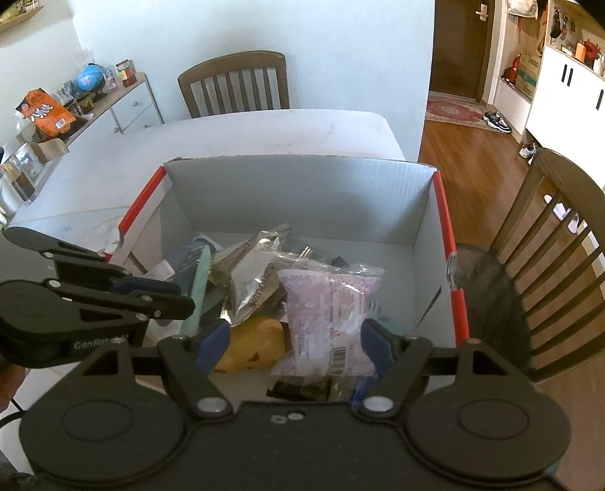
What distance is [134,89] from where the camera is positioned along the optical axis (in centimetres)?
95.6

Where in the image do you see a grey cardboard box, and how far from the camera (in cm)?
[446,227], 18.0 cm

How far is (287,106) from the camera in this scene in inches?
42.87

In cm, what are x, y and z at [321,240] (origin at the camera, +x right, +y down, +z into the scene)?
(2.8, -2.0, 31.8)

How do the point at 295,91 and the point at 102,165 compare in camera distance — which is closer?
the point at 102,165

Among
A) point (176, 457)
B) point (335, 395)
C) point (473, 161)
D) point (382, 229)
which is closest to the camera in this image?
point (176, 457)

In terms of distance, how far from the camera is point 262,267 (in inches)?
8.61

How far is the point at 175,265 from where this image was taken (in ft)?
0.80

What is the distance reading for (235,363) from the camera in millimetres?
210

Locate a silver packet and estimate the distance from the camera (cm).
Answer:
(253, 287), 21.5 cm

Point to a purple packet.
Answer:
[325, 314]

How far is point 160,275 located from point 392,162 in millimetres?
227

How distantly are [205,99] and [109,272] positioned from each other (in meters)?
1.17

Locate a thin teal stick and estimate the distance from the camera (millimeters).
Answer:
(199, 291), 237 millimeters

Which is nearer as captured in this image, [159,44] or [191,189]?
[191,189]

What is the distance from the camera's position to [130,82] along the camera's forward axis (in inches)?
38.11

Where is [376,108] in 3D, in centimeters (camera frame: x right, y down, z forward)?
(35.6, -66.9, 109.6)

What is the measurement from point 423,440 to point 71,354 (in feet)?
0.41

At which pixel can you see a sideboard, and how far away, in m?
(125,102), 0.926 m

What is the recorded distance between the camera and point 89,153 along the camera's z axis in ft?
1.98

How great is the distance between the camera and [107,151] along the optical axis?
1.891ft

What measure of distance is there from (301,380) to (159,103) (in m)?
1.46
